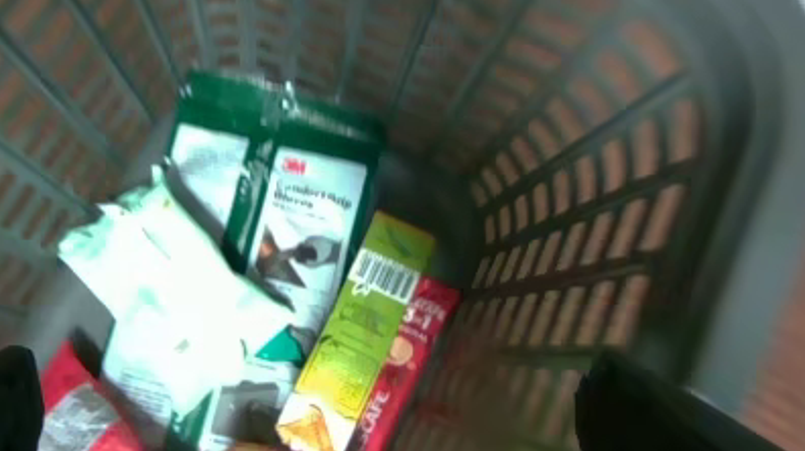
1. What's the vertical misalignment between the gripper heading and the packet at pixel <322, 415>, seen in the wrist cam?
A: up: 20.5 centimetres
B: down: 20.5 centimetres
B
2. What is the depth gap between the gripper fingertips and the packet at pixel <322, 415>, along the approach direction only?
A: 17.9 centimetres
B: 27.6 centimetres
A
3. what's the side-to-side gap from the fingers to the packet at pixel <322, 415>
Right: 0.9 centimetres
